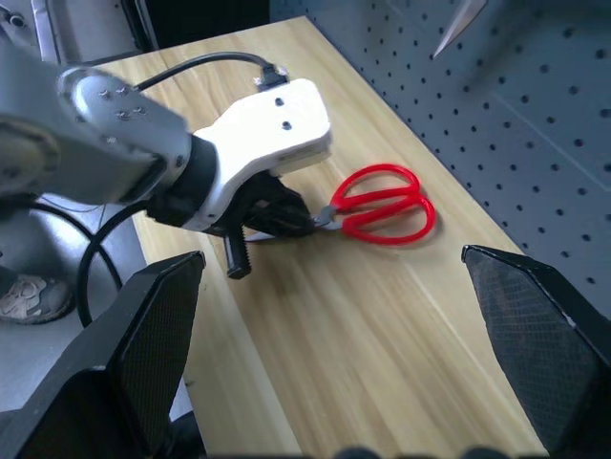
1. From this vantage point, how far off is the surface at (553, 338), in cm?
about 6.9 cm
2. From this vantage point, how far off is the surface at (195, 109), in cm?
about 41.3 cm
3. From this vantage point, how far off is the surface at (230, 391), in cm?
about 25.3 cm
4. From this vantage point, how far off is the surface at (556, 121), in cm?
about 25.2 cm
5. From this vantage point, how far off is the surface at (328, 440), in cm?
about 24.1 cm
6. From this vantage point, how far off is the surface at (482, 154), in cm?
about 32.2 cm
